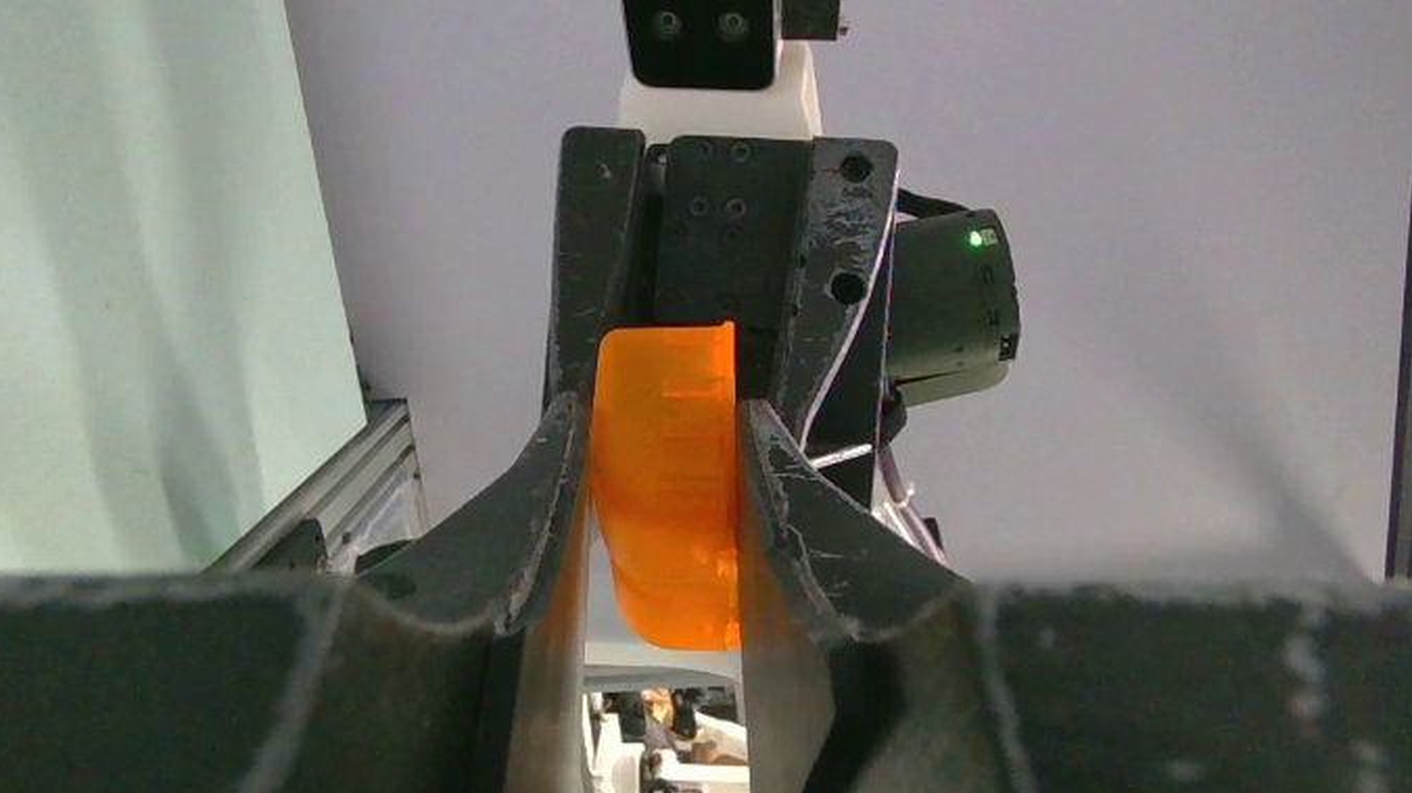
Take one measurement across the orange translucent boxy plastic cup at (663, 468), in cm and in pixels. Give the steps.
Physical size ≈ 5.5 cm
Endpoints: (663, 328), (663, 645)
Size in the image = 645 - 328 = 317 px
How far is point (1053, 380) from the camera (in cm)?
82.0
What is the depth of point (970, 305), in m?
0.30
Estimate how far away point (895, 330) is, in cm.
30.5
